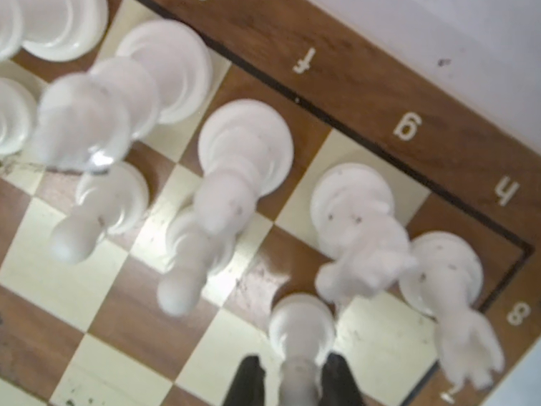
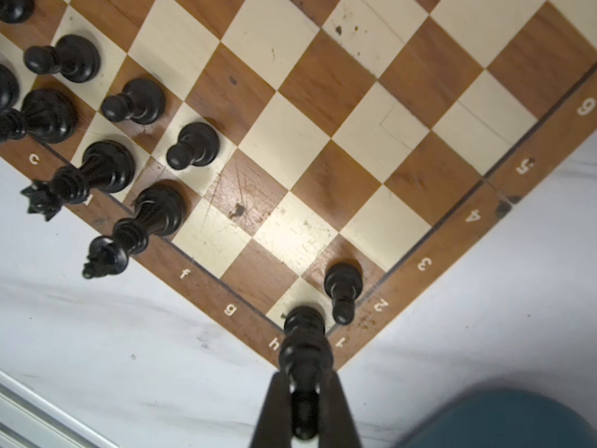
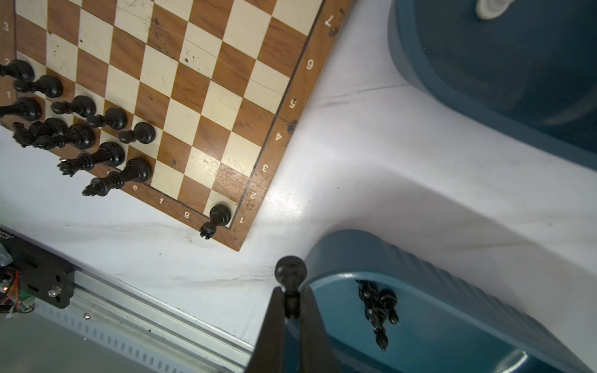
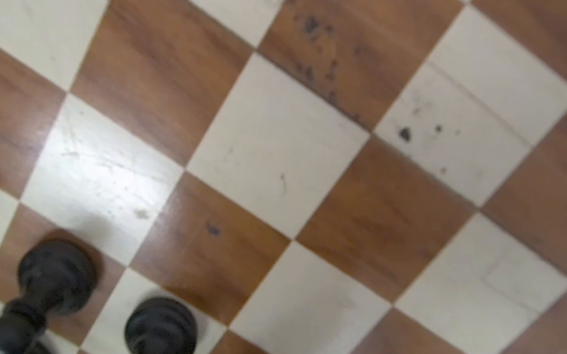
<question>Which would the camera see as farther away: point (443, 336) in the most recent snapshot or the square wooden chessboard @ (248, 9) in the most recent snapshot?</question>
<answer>point (443, 336) in the most recent snapshot</answer>
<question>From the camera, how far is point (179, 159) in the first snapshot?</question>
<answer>0.109 meters</answer>
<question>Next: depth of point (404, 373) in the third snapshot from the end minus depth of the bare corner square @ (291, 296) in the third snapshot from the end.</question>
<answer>0.028 meters</answer>
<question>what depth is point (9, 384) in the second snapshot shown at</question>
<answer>0.230 meters</answer>
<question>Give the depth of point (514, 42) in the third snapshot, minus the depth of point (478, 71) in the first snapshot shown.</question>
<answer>0.024 meters</answer>
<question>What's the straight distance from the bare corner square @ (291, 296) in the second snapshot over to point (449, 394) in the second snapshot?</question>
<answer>0.098 meters</answer>
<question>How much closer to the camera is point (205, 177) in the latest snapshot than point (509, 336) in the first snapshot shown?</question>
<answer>0.035 meters</answer>
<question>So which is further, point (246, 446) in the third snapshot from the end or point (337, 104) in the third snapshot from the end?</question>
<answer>point (246, 446) in the third snapshot from the end</answer>
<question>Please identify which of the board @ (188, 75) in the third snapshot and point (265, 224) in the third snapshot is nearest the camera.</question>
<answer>the board @ (188, 75) in the third snapshot</answer>
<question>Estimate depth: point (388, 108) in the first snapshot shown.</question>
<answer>0.099 meters</answer>
